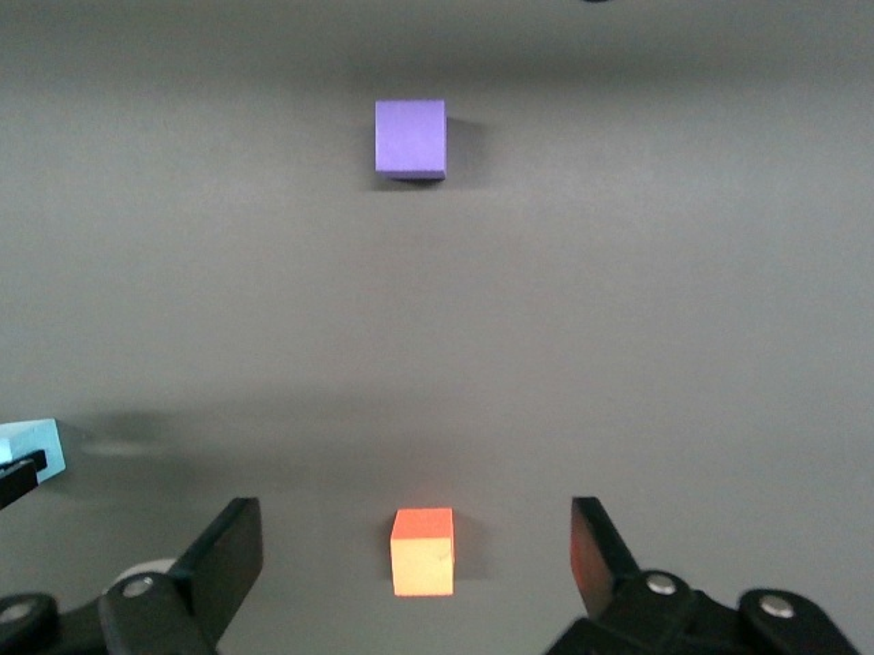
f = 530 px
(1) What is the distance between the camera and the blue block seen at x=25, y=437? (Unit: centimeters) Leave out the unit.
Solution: 54.8
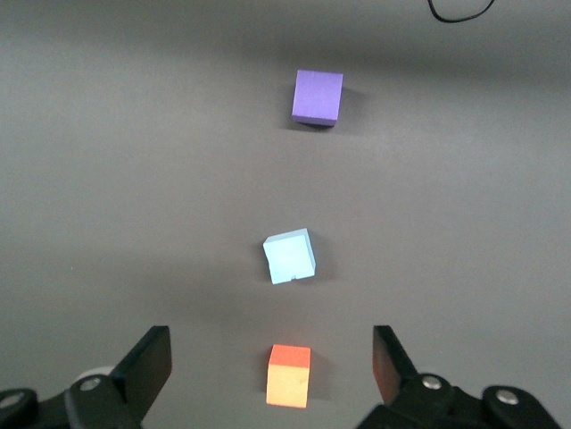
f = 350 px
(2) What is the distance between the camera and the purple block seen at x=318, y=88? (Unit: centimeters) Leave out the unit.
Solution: 45.9
